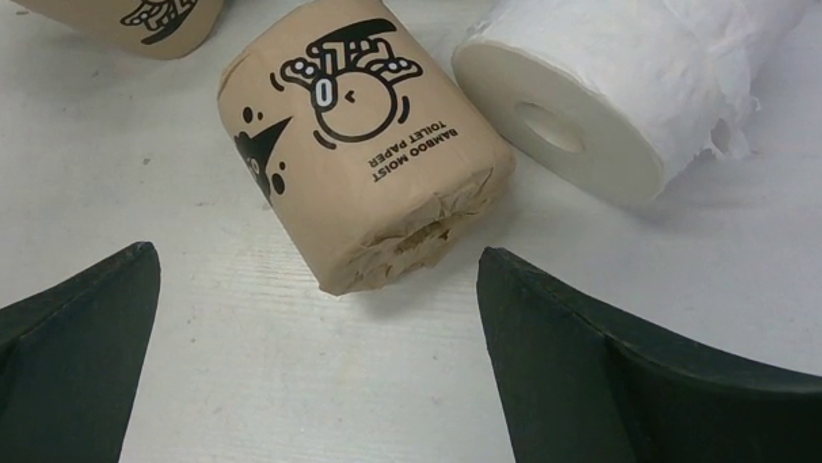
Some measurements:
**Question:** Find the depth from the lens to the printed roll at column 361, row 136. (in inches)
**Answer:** 9.6 in

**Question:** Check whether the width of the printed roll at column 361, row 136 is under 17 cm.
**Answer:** Yep

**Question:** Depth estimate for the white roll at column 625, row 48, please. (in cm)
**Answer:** 21.8 cm

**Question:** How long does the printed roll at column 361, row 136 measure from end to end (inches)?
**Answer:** 5.6 in

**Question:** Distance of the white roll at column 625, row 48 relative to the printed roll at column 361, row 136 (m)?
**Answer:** 0.105 m

